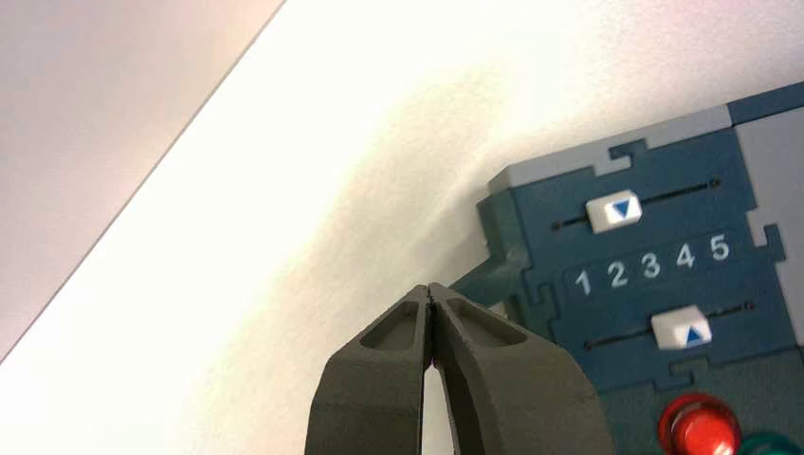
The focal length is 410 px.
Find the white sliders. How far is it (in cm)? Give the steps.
Location: (615, 211)
Endpoints: (589, 218), (640, 203)
Size in the image = √((640 − 589)² + (218 − 203)²) = 53 px
True size ≈ 2.4 cm
Distance from the camera = focal length × true size / size in the image = 410 × 2.4 / 53 = 18.6 cm
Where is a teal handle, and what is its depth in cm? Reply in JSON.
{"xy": [487, 275], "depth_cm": 20.1}
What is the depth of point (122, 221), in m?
0.307
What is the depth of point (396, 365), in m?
0.081
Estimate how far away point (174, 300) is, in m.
0.305
